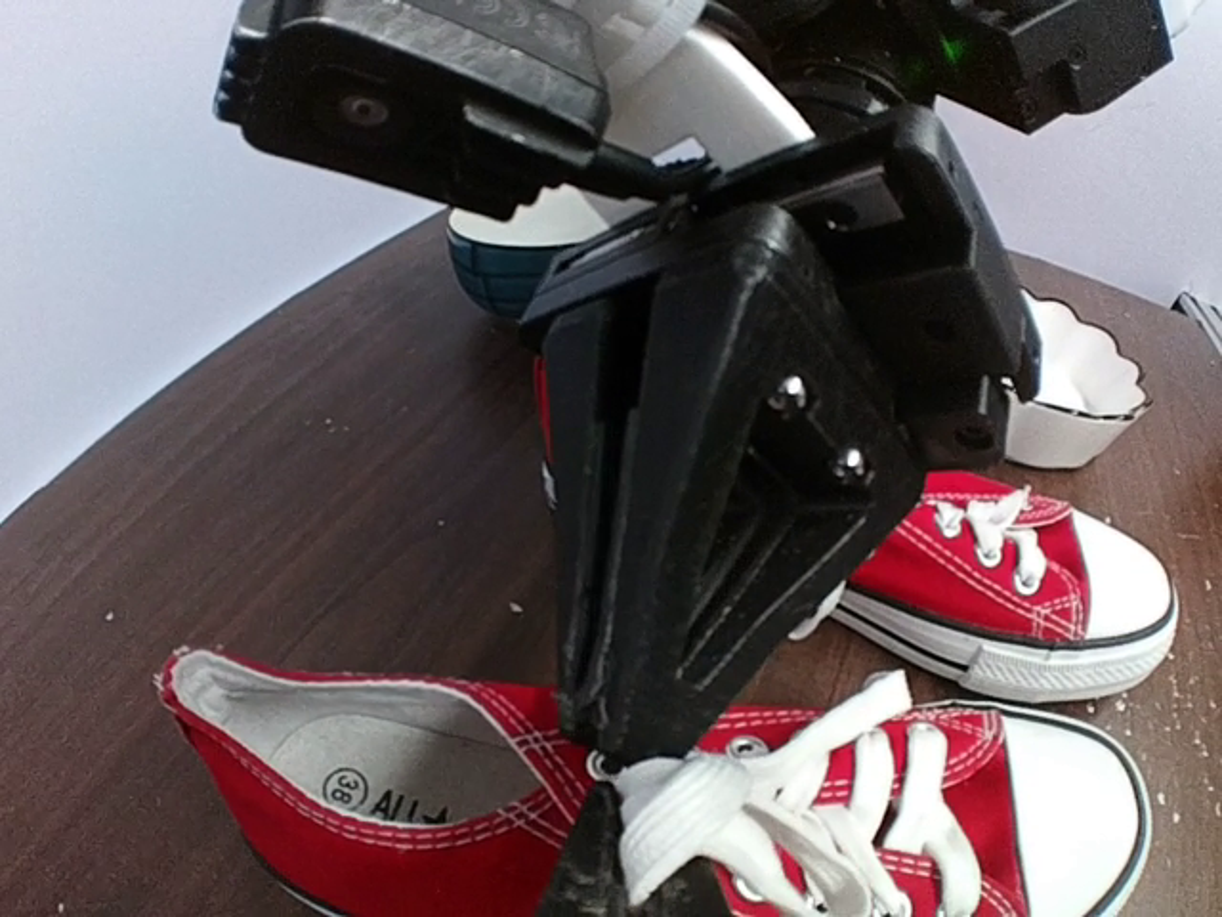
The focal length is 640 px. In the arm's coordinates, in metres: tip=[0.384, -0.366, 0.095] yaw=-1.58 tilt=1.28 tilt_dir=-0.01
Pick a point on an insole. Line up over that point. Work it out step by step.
Insole: pixel (375, 768)
Going straight down, the gripper lands at: (638, 907)
Offset right in the image ≈ -0.072 m
Offset up in the image ≈ 0.028 m
Image right, in the arm's axes = (cos(yaw), sin(yaw)) = (cos(-1.58), sin(-1.58)) = (-0.009, -1.000)
Image up, in the arm's axes = (-sin(yaw), cos(yaw)) = (1.000, -0.009)
Move = offset right · image right + offset up · image up = -0.072 · (-0.009, -1.000) + 0.028 · (1.000, -0.009) = (0.029, 0.072) m
Goal = tip + move = (0.384, -0.366) + (0.029, 0.072) = (0.413, -0.294) m
Length of the move = √(0.029² + 0.072²) = 0.078 m
Lined up before moving (within 0.02 m)? 0.078 ≥ 0.02, so no
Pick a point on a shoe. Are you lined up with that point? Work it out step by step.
Shoe: pixel (1003, 591)
Going straight down, the gripper lands at: (638, 907)
Offset right in the image ≈ 0.112 m
Offset up in the image ≈ 0.072 m
Image right, in the arm's axes = (cos(yaw), sin(yaw)) = (cos(-1.58), sin(-1.58)) = (-0.009, -1.000)
Image up, in the arm's axes = (-sin(yaw), cos(yaw)) = (1.000, -0.009)
Move = offset right · image right + offset up · image up = 0.112 · (-0.009, -1.000) + 0.072 · (1.000, -0.009) = (0.071, -0.113) m
Goal = tip + move = (0.384, -0.366) + (0.071, -0.113) = (0.455, -0.479) m
Length of the move = √(0.071² + (-0.113)²) = 0.133 m
Lined up (within 0.02 m)? 0.133 ≥ 0.02, so no
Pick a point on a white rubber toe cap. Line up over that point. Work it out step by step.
White rubber toe cap: pixel (1131, 583)
Going straight down, the gripper lands at: (638, 907)
Offset right in the image ≈ 0.168 m
Offset up in the image ≈ 0.070 m
Image right, in the arm's axes = (cos(yaw), sin(yaw)) = (cos(-1.58), sin(-1.58)) = (-0.009, -1.000)
Image up, in the arm's axes = (-sin(yaw), cos(yaw)) = (1.000, -0.009)
Move = offset right · image right + offset up · image up = 0.168 · (-0.009, -1.000) + 0.070 · (1.000, -0.009) = (0.068, -0.169) m
Goal = tip + move = (0.384, -0.366) + (0.068, -0.169) = (0.452, -0.535) m
Length of the move = √(0.068² + (-0.169)²) = 0.182 m
Lined up before moving (within 0.02 m)? 0.182 ≥ 0.02, so no
